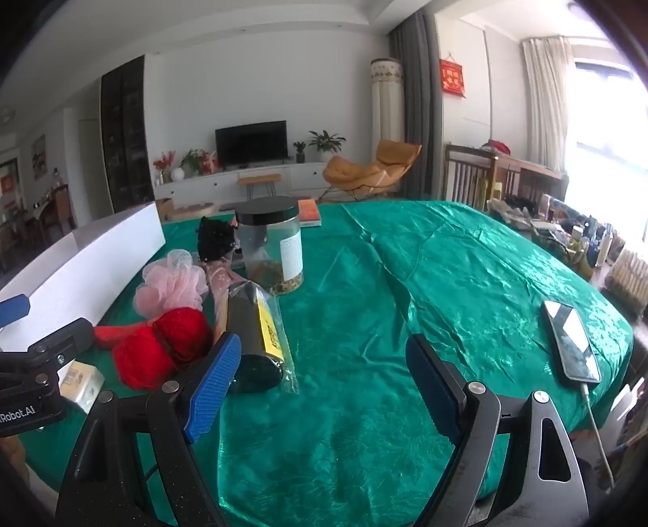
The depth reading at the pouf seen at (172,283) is 246 mm.
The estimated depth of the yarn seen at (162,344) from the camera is 194 mm.
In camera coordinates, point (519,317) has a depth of 255 mm.
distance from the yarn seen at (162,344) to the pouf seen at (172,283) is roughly 78 mm
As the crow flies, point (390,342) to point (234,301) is 166 mm.
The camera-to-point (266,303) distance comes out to 253 mm.
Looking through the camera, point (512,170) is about 2226 mm away.
